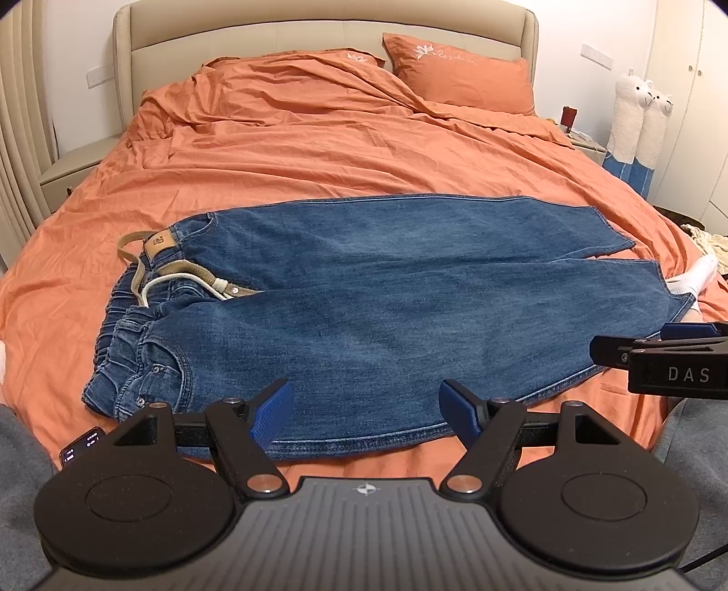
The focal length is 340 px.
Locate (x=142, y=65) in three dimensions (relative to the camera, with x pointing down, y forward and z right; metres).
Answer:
(-0.956, 0.874, -0.901)

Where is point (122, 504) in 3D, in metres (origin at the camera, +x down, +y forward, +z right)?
(0.039, 0.043, -0.047)

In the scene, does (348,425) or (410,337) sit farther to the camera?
(410,337)

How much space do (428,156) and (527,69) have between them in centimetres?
106.1

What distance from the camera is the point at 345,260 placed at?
1.447 feet

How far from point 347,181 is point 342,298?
0.31 meters

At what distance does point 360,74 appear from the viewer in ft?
2.99

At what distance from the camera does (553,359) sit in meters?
0.34

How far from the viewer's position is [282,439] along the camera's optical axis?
26.8 cm

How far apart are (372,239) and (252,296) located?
19.6 cm

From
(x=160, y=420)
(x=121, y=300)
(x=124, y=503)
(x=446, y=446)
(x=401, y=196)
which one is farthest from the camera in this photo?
(x=401, y=196)

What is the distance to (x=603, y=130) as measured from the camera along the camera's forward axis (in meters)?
1.59

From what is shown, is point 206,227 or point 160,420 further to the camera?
point 206,227

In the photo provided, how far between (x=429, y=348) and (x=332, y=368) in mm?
108

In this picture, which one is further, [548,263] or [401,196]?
[401,196]

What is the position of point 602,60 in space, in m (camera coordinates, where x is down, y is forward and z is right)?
(-1.491, 1.275, 1.447)

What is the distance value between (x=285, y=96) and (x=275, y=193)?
1.762 ft

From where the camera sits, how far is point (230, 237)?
1.472ft

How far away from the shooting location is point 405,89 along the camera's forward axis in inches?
37.47

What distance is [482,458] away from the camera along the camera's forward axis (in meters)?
0.07

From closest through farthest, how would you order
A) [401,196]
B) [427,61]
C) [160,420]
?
[160,420]
[401,196]
[427,61]

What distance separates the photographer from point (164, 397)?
25.6 cm

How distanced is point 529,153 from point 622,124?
119.6 cm
